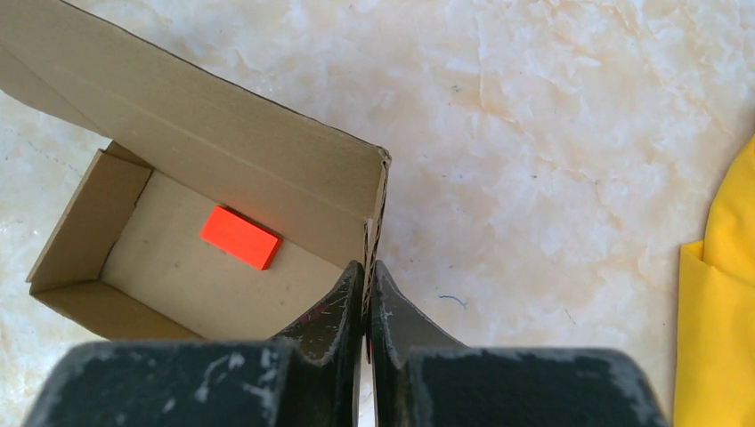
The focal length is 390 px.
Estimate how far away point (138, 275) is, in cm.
27.3
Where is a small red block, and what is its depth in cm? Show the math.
Location: (231, 233)
Edge pixels: (208, 220), (273, 256)
Apparent size = sqrt((273 - 208)^2 + (256 - 220)^2) = 74 px
Actual size: about 5.2 cm
Depth = focal length * actual size / apparent size = 390 * 5.2 / 74 = 27.4 cm
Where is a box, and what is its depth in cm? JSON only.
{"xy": [129, 229], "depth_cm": 27.6}
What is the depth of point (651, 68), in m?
0.289
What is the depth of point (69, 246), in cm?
24.0
